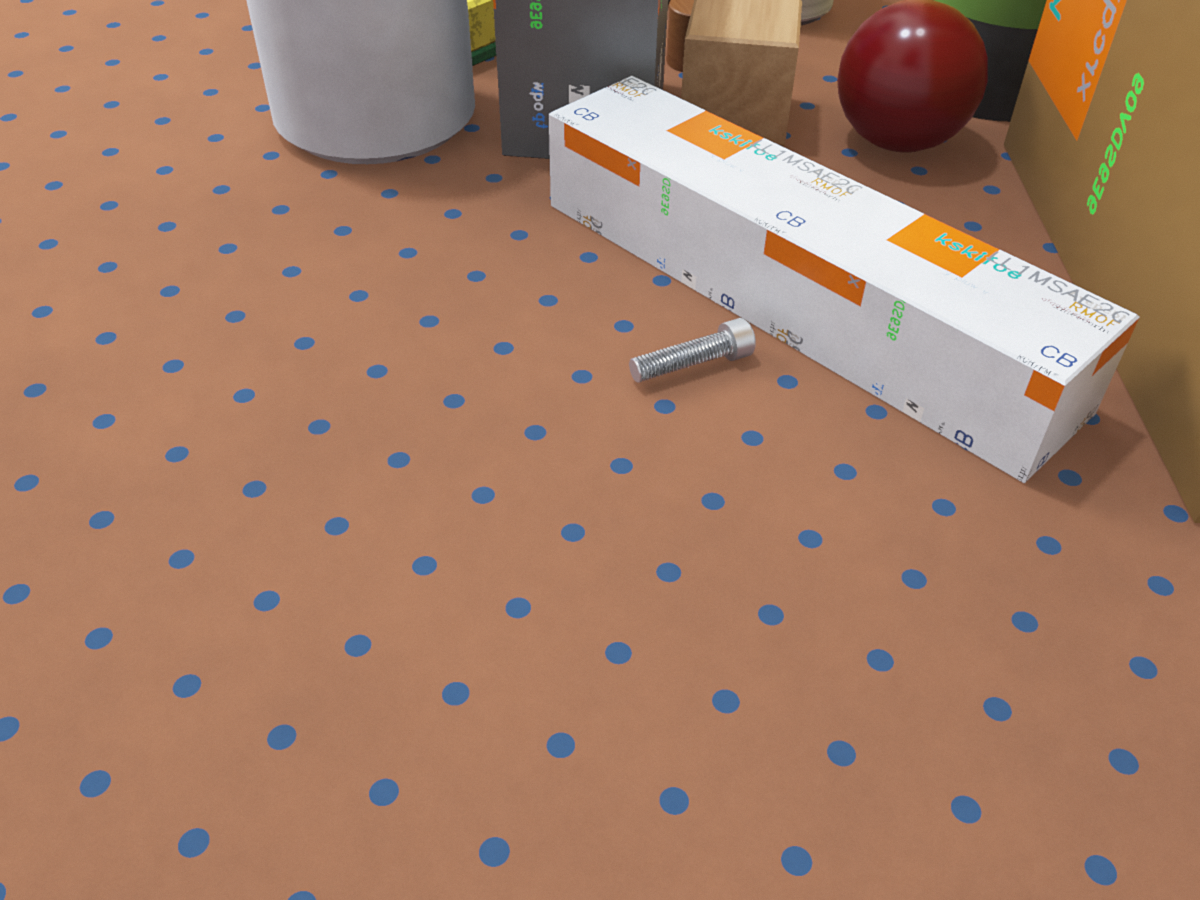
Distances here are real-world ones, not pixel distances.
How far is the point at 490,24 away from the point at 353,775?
35.7cm

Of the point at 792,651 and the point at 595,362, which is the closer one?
the point at 792,651

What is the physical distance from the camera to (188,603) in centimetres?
27.8

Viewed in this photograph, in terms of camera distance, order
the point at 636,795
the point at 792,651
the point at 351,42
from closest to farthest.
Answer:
1. the point at 636,795
2. the point at 792,651
3. the point at 351,42

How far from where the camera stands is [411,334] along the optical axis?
0.356 m

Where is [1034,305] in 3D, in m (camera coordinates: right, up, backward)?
(0.122, 0.041, -0.307)

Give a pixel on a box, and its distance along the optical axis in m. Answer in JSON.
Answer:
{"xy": [842, 273], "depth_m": 0.321}

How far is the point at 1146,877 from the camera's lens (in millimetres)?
230

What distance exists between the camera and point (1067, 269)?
0.384 metres

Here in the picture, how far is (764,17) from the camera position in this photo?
43.0 cm

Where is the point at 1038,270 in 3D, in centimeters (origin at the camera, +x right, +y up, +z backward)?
(12.8, 5.3, -31.9)

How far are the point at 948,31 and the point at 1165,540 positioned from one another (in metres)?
0.208

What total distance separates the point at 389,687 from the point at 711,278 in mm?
177

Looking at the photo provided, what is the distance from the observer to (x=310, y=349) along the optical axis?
350 mm

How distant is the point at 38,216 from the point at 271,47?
0.106m

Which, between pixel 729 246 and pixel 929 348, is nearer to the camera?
pixel 929 348

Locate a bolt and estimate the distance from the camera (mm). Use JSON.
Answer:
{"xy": [697, 351], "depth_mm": 338}

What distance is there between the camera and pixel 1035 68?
1.359 feet

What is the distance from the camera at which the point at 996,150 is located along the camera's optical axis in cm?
44.4
